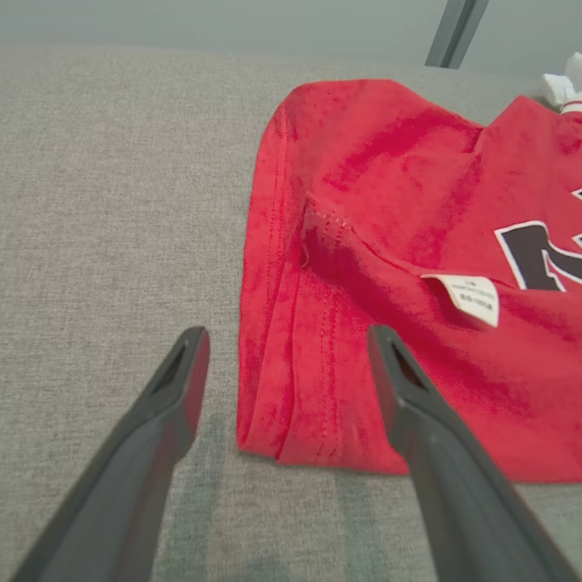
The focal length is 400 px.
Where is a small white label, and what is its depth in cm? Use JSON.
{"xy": [468, 296], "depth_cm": 14.8}
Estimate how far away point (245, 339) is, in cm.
16.3
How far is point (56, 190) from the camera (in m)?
0.200
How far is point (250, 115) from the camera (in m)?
0.257
